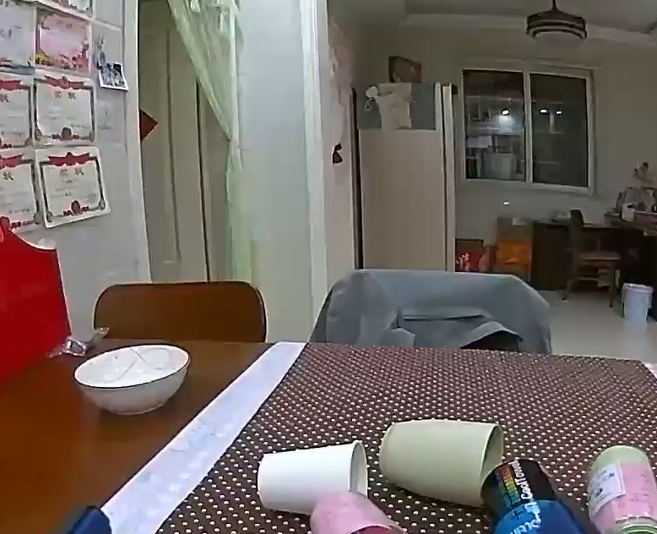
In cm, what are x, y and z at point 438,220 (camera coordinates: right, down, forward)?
(84.7, -37.6, 396.5)

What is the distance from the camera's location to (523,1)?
3.935 meters

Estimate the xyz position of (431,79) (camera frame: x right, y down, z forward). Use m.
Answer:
(1.004, -1.884, 4.850)

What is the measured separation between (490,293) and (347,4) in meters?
3.515

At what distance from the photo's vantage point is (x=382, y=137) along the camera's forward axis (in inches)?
155.70

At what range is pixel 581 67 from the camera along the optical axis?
14.868ft

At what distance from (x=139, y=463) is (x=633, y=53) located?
557.2 centimetres

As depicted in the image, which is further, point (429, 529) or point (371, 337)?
point (371, 337)

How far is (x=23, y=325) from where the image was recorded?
856 mm

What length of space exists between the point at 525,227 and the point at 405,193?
1537mm

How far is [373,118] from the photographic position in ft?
12.928

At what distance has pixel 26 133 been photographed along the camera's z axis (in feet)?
3.672

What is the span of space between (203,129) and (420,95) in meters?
2.005

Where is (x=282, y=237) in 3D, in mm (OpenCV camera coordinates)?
(-226, -147, 2574)

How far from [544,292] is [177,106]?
3.414 meters

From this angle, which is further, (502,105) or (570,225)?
(502,105)

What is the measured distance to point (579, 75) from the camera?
179.26 inches

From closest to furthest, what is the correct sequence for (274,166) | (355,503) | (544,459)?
(355,503)
(544,459)
(274,166)

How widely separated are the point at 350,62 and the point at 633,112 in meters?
2.920

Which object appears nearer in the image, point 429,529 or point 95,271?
point 429,529

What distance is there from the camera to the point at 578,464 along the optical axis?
49.1 centimetres

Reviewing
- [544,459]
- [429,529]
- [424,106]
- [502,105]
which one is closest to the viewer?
[429,529]

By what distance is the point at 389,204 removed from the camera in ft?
13.227
